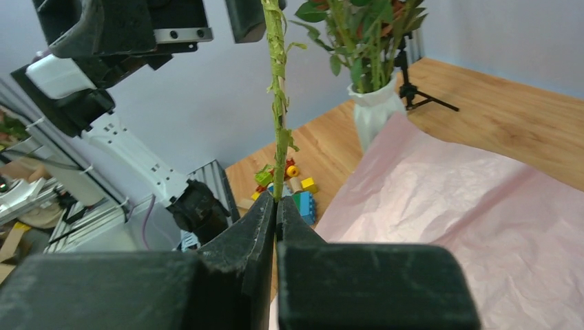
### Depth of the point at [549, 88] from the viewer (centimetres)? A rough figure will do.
Close to 62 cm.

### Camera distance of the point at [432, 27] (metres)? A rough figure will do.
Looks like 0.84 m.

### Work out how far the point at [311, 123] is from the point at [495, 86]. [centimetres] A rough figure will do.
About 46 cm.

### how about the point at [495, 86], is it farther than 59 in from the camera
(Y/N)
N

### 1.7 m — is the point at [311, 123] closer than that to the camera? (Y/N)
Y

